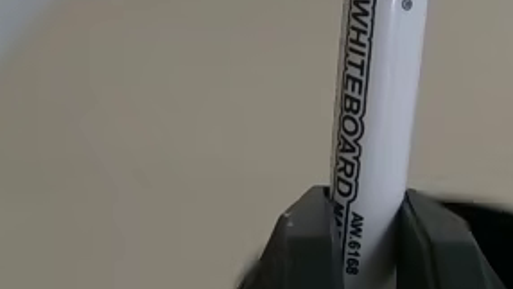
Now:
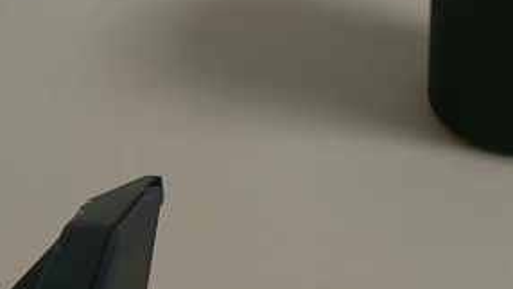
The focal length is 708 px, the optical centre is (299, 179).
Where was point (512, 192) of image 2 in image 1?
out of view
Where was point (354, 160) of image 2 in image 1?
out of view
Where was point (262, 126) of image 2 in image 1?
out of view
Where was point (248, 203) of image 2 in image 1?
out of view
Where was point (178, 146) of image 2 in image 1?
out of view
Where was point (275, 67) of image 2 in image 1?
out of view
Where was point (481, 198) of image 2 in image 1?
out of view
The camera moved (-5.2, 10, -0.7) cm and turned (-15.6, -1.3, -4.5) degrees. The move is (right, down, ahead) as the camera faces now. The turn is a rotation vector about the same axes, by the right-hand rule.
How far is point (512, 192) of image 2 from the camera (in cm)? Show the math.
In image 1: out of view, so can't triangulate
Depth ≈ 22.0 cm
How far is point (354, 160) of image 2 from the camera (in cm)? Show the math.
In image 1: out of view, so can't triangulate
Depth ≈ 23.5 cm
